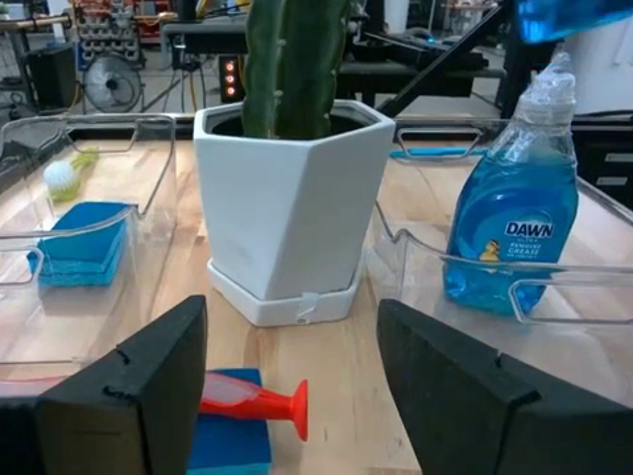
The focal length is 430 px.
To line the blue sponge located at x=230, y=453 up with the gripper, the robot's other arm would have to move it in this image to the right.
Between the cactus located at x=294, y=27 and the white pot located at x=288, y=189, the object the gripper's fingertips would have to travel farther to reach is the cactus.
